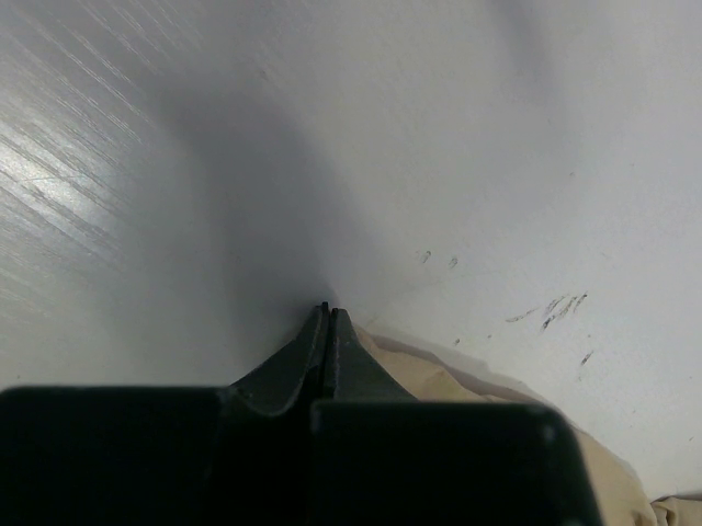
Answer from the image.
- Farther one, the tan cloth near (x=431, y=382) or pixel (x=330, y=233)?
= tan cloth near (x=431, y=382)
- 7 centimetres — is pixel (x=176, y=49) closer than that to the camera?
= no
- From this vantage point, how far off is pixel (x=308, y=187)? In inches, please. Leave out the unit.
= 5.1
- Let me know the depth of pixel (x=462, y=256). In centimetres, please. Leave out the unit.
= 16.2
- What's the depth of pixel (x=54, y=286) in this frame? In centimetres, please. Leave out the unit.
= 11.7
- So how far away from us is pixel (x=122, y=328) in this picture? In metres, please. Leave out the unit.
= 0.130
